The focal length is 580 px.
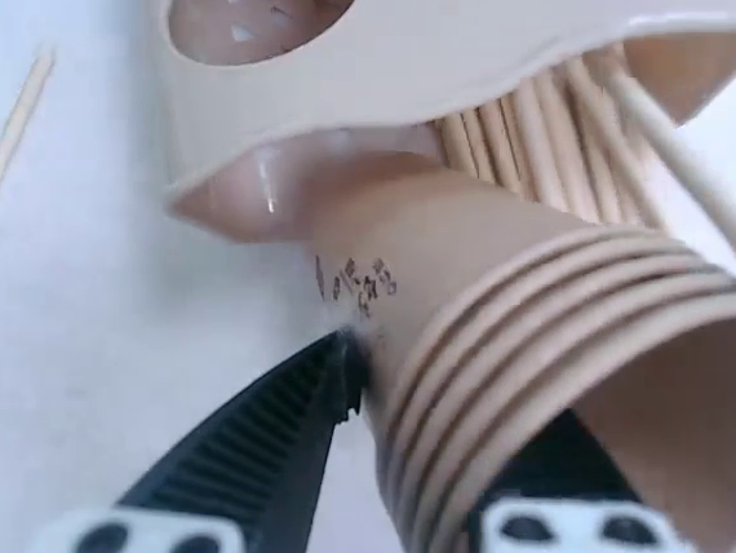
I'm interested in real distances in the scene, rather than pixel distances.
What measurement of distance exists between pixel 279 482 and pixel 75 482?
0.591ft

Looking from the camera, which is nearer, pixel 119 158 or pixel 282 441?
pixel 282 441

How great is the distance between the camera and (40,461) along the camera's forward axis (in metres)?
0.238

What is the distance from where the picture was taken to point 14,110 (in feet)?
0.833

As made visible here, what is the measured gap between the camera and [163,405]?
23.3cm

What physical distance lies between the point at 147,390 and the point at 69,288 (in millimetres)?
55

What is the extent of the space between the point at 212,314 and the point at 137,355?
0.114 ft

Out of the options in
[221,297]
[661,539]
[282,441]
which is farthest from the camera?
[221,297]

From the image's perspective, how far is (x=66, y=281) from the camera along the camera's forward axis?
0.798ft

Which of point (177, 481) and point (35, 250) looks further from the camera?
point (35, 250)

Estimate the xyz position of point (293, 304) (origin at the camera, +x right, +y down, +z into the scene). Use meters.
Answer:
(-0.029, 0.011, 0.229)

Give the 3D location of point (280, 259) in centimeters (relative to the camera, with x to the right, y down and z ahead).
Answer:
(-3.5, -0.7, 23.3)

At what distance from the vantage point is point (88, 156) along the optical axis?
0.248 m

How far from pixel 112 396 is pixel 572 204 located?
0.622 ft

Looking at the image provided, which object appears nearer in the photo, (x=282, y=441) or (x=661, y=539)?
(x=661, y=539)

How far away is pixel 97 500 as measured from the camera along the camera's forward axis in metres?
0.232

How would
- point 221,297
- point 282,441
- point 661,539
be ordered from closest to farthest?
point 661,539
point 282,441
point 221,297

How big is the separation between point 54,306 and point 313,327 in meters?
0.109

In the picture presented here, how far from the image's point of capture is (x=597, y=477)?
8.9 centimetres

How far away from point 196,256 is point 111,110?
7.5 cm

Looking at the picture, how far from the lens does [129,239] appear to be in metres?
0.242

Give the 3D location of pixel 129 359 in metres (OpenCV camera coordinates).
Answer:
(-0.095, 0.033, 0.237)

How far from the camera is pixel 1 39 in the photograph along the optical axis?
259 mm
